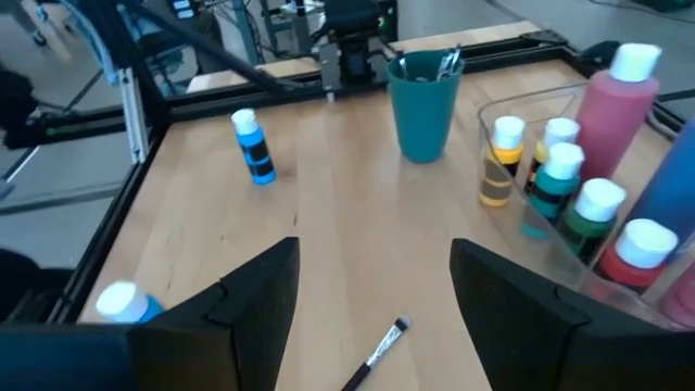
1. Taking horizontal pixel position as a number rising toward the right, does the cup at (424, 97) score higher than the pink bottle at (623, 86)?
no
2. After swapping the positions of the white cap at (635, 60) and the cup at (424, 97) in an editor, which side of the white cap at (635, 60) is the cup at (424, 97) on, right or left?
right
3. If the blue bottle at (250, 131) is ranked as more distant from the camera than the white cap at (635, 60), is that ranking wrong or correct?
correct
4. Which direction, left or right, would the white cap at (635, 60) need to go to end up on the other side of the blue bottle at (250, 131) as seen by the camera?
left
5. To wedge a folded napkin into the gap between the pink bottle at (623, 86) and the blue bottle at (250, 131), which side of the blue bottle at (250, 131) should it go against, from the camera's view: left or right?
right
